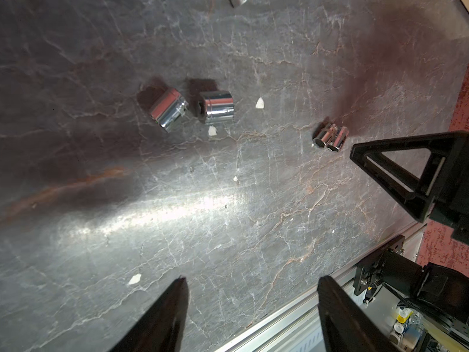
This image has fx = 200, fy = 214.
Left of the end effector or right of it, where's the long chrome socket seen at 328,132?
Right
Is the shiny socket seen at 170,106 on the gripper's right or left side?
Left
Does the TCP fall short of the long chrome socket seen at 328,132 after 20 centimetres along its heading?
No
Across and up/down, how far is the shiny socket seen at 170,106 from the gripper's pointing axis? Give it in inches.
Left by 1.9 inches, up by 2.7 inches
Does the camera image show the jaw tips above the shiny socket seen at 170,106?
No
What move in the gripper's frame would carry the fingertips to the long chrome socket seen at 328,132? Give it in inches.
Right by 3.2 inches, up by 1.2 inches, forward by 5.7 inches
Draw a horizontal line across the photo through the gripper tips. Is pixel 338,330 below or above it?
Below
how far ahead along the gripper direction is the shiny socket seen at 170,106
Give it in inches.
2.3 inches
